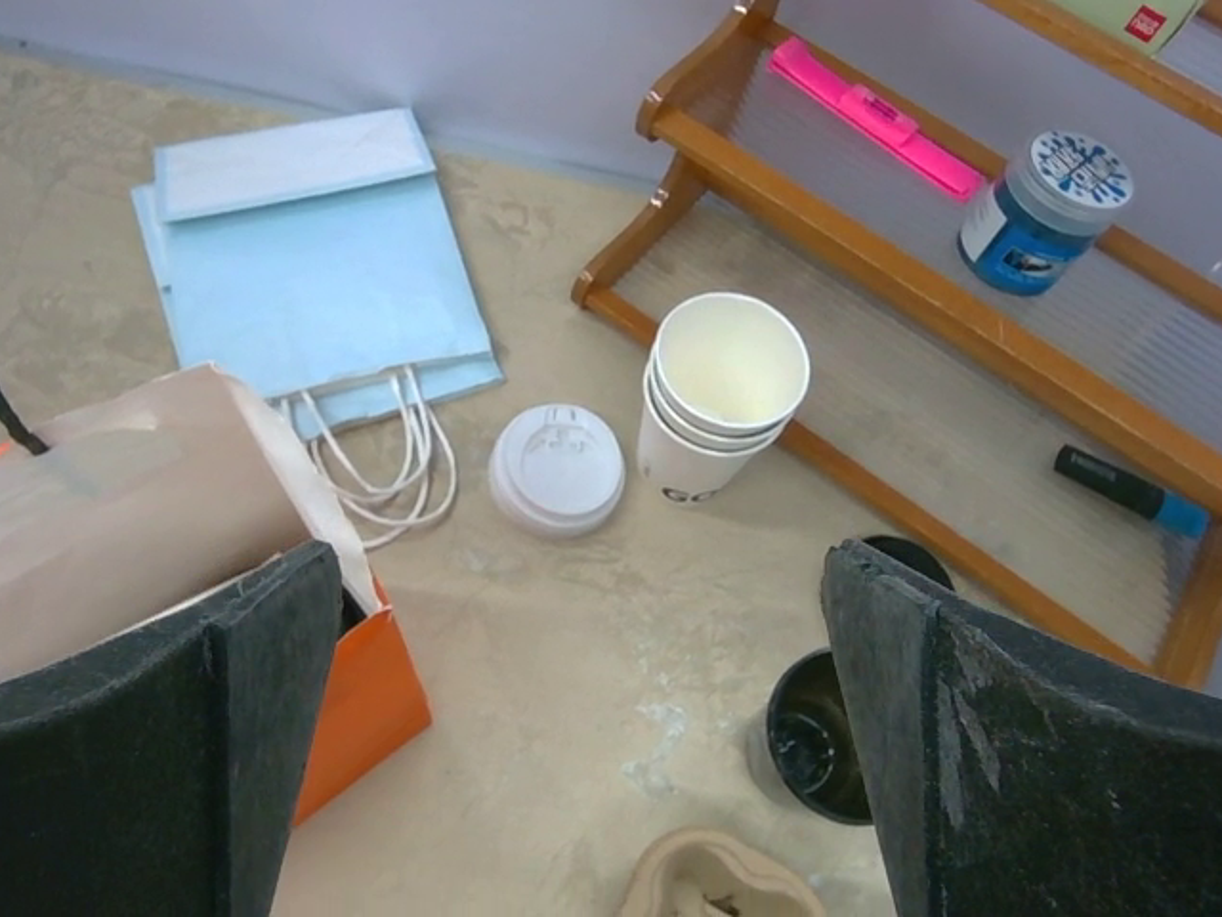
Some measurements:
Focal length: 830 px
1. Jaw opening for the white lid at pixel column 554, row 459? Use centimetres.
roughly 8.7 centimetres
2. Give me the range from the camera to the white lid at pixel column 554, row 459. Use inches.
roughly 21.5 inches
